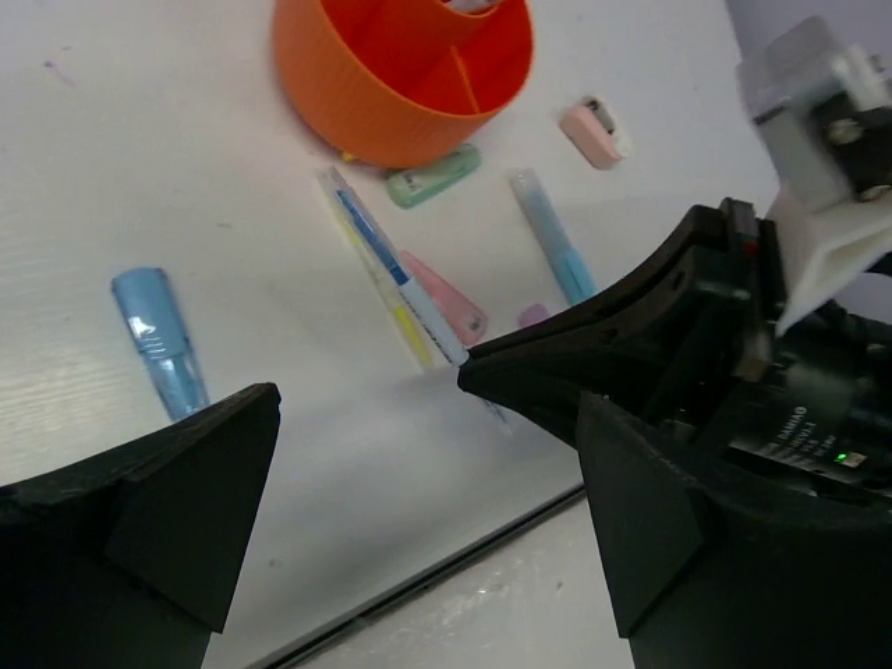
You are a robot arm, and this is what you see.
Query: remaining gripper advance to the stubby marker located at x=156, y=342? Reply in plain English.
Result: The axial distance from the jaws to the stubby marker located at x=156, y=342 is 9.3 cm.
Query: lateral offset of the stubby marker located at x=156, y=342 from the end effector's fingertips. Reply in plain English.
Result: To be in line with the stubby marker located at x=156, y=342, the fingertips should slide 14.3 cm left.
